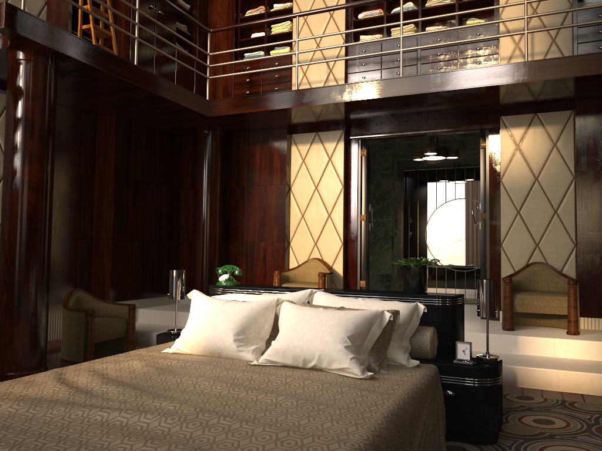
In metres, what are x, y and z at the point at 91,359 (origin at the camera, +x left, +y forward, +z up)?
(1.60, 3.99, -1.03)

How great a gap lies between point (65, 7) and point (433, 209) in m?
4.74

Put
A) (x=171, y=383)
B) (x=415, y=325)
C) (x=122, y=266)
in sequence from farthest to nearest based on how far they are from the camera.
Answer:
(x=122, y=266), (x=415, y=325), (x=171, y=383)

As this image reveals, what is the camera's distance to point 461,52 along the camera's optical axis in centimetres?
498

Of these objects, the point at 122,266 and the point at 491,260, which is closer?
the point at 491,260

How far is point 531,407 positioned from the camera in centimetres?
300

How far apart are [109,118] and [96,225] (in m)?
1.06

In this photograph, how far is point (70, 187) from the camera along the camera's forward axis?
16.0 feet

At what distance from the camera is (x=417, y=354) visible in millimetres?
2547

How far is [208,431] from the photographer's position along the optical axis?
4.68 ft

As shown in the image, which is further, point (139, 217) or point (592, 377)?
point (139, 217)

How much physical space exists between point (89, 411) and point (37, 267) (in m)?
2.21

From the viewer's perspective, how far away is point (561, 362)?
3.62 metres

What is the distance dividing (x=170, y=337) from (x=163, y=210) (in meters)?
2.88

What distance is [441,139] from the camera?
6.44 metres

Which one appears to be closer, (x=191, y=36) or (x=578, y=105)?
(x=578, y=105)

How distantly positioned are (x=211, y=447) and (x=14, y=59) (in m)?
3.18

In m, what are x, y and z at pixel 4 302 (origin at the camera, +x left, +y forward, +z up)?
(1.92, 3.38, -0.50)

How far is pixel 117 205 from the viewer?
5090mm

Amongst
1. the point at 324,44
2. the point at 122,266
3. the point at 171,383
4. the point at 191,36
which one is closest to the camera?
the point at 171,383

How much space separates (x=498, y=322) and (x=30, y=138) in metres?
4.04

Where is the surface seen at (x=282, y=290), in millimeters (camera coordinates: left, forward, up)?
(109, 3072, -383)

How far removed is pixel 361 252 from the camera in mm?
5378
